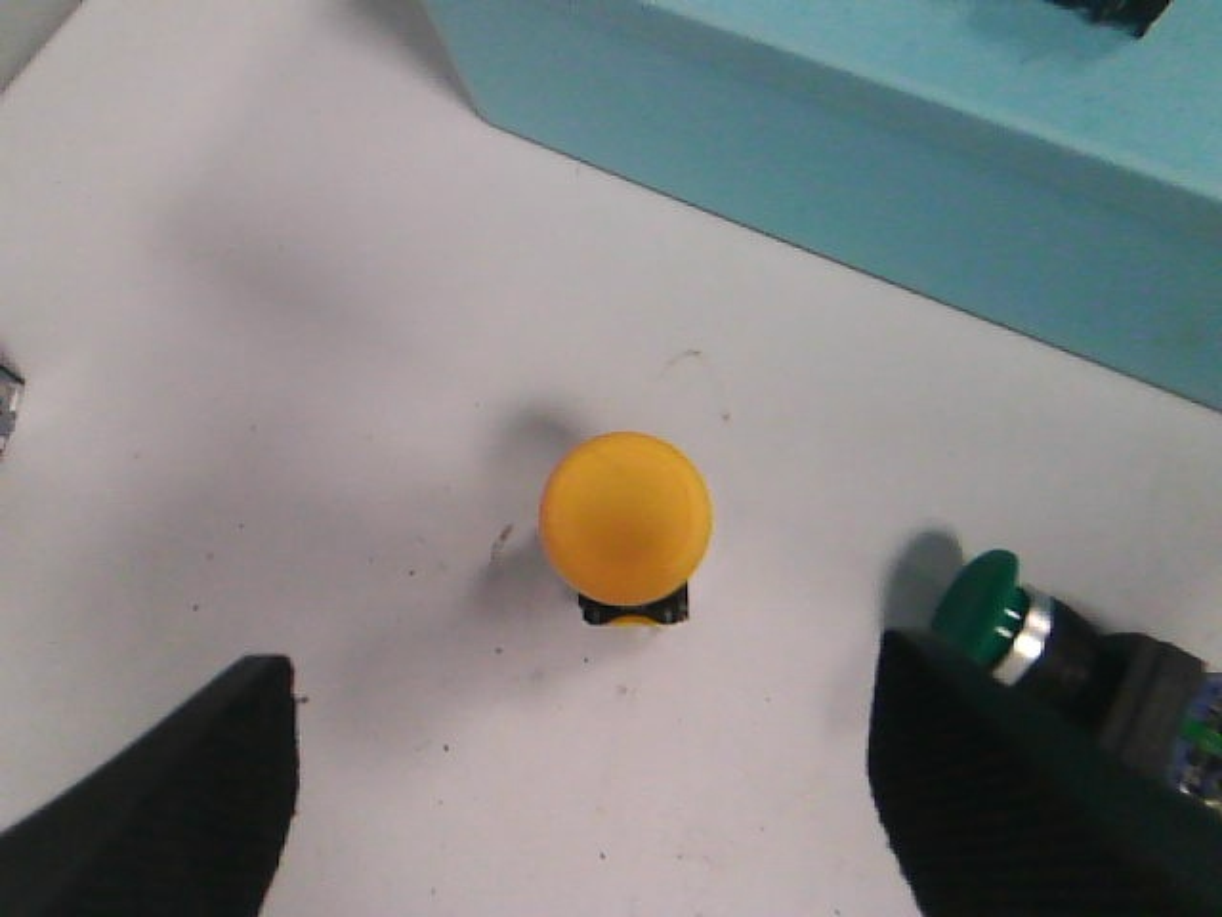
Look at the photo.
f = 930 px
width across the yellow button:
3.7 cm
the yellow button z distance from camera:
20.3 cm
